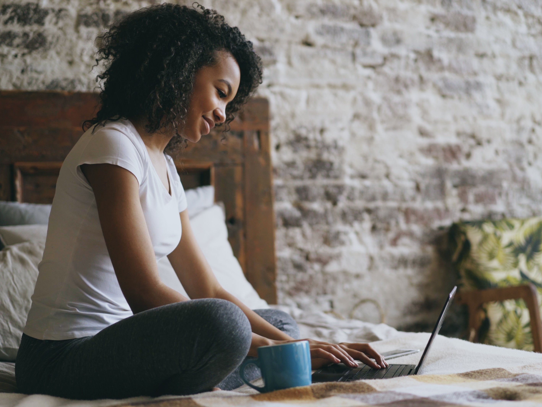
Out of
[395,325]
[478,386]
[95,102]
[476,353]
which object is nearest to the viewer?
[478,386]

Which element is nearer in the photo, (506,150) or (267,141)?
(267,141)

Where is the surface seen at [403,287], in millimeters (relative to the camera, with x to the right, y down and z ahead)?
(690, 438, 2651)

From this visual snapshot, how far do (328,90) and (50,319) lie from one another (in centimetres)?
186

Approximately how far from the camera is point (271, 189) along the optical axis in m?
2.35

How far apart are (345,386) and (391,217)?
1819mm

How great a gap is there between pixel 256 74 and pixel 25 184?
3.68 ft

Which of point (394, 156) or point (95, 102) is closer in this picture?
point (95, 102)

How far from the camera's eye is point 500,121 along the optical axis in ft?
9.40

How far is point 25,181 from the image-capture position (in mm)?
2101

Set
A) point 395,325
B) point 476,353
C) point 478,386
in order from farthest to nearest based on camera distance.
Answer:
point 395,325 → point 476,353 → point 478,386

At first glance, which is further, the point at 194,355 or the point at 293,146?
the point at 293,146

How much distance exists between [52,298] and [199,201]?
1.07 m

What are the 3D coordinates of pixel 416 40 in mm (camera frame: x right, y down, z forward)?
(778, -875, 2727)

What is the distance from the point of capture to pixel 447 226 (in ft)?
9.00

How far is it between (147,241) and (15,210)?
44.2 inches

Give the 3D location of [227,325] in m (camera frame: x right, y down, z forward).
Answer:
(-0.08, 0.22, 0.91)

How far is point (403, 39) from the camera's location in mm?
2707

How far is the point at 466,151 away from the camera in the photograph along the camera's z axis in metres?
2.80

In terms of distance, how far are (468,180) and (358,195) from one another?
2.21ft

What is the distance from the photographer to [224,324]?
0.91m

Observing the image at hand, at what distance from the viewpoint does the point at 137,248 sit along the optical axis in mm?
1044

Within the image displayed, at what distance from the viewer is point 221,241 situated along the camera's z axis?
208 cm
